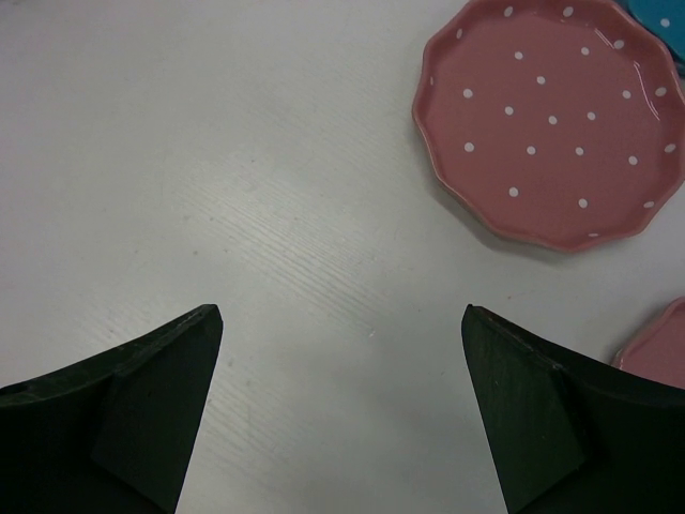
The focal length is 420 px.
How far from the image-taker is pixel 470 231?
0.949ft

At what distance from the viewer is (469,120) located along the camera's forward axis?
29.5 cm

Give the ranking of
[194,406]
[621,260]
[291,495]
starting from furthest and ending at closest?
[621,260]
[291,495]
[194,406]

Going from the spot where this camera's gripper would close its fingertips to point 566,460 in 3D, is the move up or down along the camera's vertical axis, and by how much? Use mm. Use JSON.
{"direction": "down", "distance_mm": 18}

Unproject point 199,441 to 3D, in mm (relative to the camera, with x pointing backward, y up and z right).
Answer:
(-262, -116, -87)

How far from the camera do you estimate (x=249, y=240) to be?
282 millimetres

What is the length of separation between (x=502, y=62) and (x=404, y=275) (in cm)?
17.2

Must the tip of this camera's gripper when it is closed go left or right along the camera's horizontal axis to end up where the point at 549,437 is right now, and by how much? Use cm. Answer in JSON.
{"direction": "right", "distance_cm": 4.3}

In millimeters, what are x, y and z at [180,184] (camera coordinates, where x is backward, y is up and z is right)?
(-285, 48, -108)

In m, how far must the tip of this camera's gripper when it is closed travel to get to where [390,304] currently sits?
0.135

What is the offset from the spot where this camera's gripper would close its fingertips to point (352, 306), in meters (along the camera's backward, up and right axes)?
(-0.129, -0.013, 0.009)

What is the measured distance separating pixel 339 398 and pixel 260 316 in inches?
2.89

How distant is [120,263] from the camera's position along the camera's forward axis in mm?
276

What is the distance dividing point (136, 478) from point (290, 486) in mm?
195

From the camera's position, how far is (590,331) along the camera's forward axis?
0.283m

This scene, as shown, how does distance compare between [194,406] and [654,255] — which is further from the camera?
[654,255]

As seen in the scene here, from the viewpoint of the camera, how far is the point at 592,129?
0.977 ft

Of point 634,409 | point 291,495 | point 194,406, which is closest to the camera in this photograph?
point 634,409

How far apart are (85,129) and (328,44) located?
0.181m

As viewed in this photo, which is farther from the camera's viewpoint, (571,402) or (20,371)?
(20,371)

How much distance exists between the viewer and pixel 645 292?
0.288 m

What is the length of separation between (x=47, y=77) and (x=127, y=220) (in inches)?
4.74

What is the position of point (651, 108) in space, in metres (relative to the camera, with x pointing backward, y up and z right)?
(-0.299, 0.105, 0.224)

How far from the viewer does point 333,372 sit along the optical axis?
0.271 metres

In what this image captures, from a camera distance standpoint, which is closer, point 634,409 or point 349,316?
point 634,409

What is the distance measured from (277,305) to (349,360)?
2.30 inches

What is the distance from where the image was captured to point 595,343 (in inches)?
11.09
